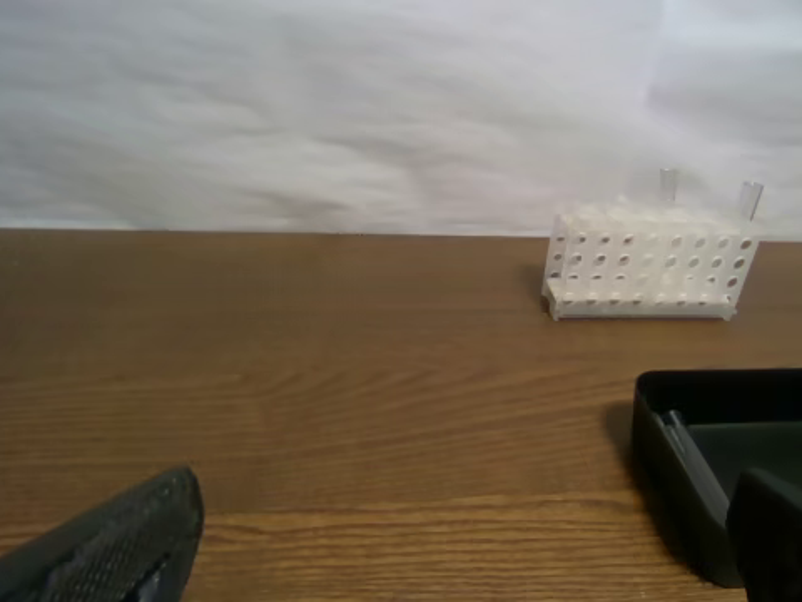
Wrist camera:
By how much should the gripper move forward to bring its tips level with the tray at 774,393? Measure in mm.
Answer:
around 240 millimetres
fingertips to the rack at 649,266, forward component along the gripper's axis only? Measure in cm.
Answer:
around 37.4 centimetres
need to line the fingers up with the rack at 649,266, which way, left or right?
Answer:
right
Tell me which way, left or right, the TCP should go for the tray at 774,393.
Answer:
right
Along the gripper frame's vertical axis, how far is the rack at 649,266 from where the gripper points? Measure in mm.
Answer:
down: 109 millimetres
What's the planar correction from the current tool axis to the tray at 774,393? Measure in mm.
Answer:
right: 209 millimetres, then down: 147 millimetres
